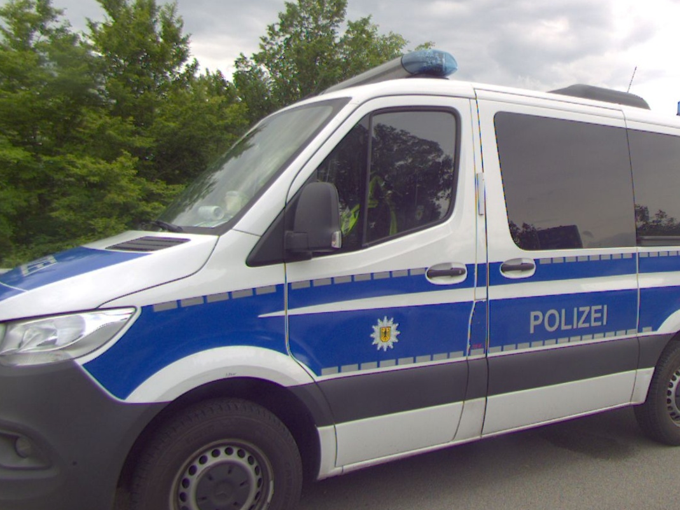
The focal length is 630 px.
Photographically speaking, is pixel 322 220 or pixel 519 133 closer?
pixel 519 133

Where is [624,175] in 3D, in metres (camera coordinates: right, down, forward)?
(1.83, -0.49, 3.82)

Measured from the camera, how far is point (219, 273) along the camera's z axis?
9.20 ft

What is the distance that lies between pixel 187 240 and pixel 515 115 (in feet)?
6.27

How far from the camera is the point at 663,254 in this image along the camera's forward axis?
4.06 m

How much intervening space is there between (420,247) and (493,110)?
0.93m

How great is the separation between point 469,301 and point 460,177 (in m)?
0.64

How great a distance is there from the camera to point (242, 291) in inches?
110

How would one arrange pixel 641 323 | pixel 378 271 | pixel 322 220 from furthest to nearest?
pixel 322 220 > pixel 641 323 > pixel 378 271

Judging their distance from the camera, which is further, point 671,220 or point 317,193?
point 317,193

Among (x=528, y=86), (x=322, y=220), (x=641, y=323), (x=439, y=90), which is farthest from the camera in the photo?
(x=322, y=220)

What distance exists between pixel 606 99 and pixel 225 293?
2953 mm

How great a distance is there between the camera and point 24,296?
2706 millimetres

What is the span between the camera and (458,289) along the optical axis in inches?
130

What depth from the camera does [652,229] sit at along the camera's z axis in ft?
12.8

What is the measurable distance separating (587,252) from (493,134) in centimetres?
99

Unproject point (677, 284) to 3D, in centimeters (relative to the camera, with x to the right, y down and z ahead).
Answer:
(235, 21, 411)

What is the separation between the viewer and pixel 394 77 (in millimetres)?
3583

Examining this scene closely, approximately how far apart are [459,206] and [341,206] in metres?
1.56

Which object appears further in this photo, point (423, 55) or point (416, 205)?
point (416, 205)

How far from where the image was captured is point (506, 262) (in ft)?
11.2

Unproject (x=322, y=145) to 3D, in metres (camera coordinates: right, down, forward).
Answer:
(-0.13, -0.83, 4.97)

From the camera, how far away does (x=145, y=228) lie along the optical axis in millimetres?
3066
